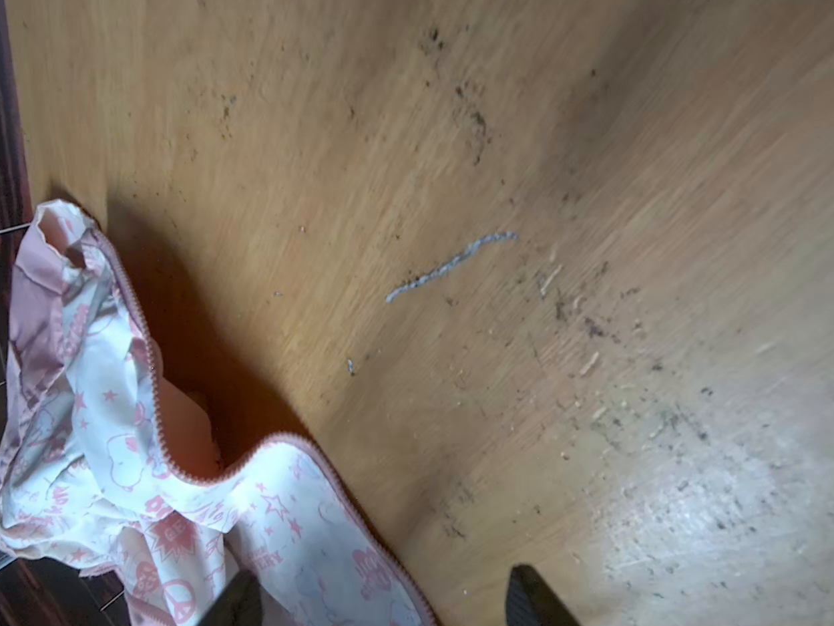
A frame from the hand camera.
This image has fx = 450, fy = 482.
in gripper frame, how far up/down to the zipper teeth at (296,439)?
0.088m down
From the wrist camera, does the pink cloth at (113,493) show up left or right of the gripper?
left
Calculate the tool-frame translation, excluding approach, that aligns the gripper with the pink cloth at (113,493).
0.163m left, 0.120m down
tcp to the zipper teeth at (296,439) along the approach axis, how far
~0.157m
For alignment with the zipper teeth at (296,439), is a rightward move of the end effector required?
nope
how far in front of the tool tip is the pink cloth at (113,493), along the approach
~0.149m
